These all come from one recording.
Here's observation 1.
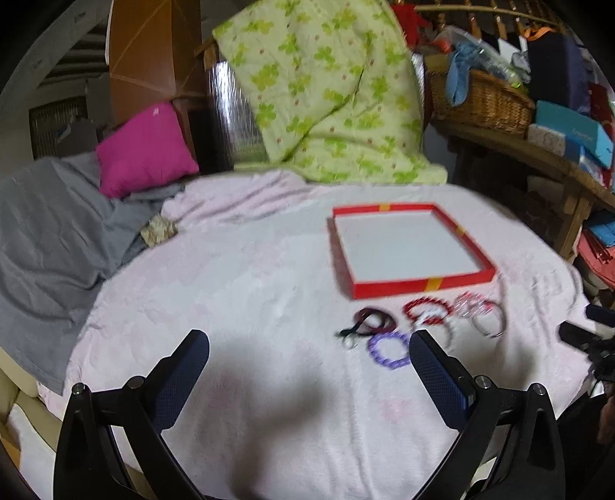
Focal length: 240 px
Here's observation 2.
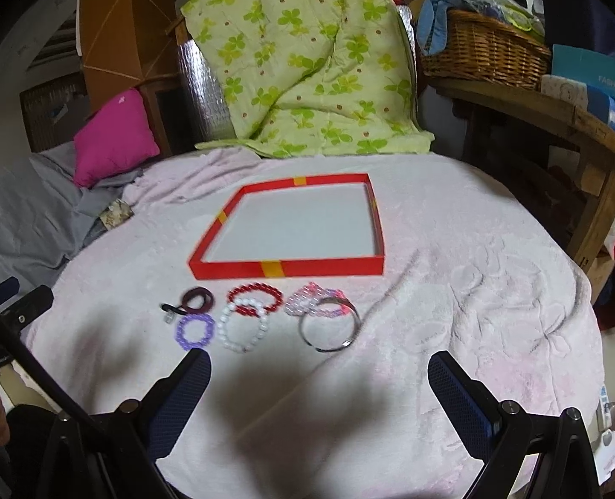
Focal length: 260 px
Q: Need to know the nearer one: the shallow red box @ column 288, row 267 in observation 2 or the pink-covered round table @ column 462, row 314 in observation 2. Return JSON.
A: {"answer": "pink-covered round table"}
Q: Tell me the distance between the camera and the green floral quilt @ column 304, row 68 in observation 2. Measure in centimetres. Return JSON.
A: {"answer_cm": 81.5}
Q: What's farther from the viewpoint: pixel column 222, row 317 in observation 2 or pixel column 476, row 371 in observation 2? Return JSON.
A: {"answer": "pixel column 222, row 317 in observation 2"}
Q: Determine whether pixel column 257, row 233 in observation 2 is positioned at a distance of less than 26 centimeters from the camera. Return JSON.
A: {"answer": false}
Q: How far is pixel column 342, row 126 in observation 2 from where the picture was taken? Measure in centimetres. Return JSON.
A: {"answer_cm": 83.0}
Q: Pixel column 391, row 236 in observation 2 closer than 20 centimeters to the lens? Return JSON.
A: {"answer": false}
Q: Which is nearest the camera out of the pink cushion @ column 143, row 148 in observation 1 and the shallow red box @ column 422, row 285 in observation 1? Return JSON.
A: {"answer": "shallow red box"}
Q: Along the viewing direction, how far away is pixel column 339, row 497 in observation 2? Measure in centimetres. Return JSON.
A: {"answer_cm": 13.3}
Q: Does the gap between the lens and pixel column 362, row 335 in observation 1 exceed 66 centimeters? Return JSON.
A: {"answer": false}
